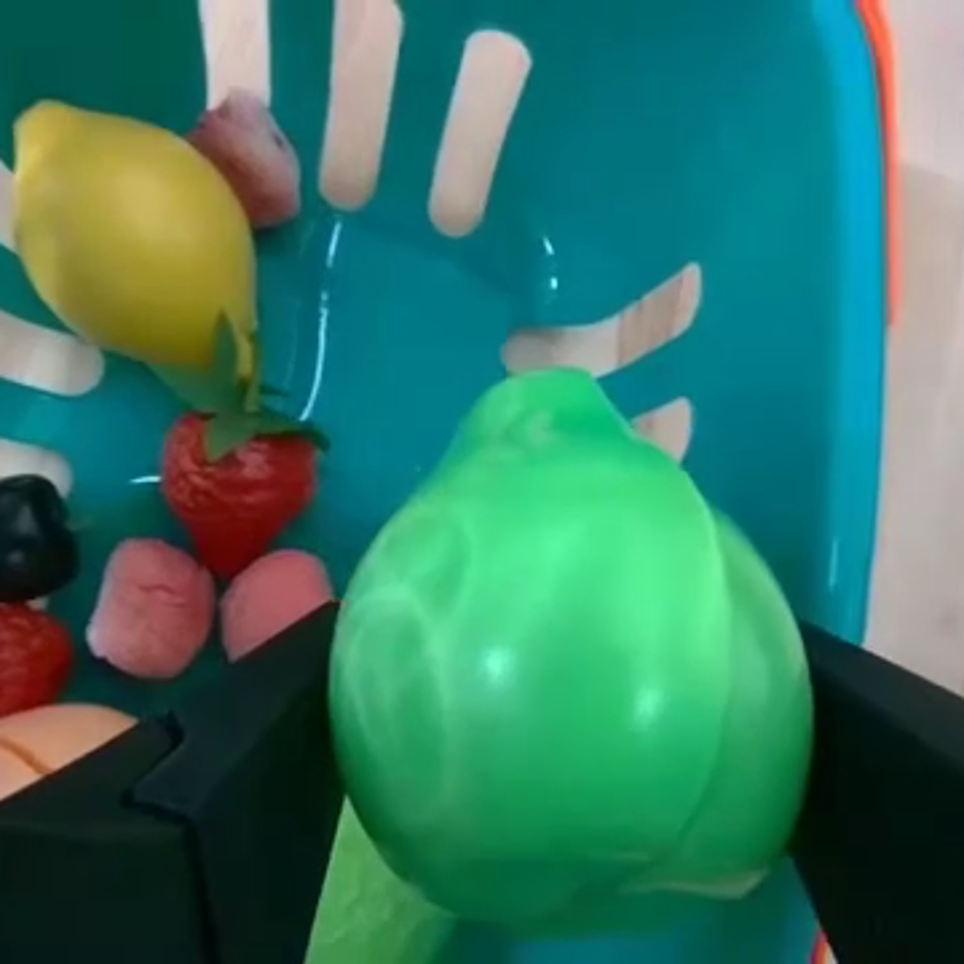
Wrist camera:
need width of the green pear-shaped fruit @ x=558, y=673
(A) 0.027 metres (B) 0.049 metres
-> (B)
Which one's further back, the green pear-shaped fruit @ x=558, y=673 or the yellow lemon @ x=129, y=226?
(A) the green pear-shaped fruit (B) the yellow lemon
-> (B)
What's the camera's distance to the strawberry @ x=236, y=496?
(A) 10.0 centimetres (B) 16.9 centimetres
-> (B)
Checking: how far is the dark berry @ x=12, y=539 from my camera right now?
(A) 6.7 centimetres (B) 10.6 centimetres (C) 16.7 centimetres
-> (C)
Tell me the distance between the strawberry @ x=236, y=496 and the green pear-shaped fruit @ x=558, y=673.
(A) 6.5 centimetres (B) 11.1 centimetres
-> (B)
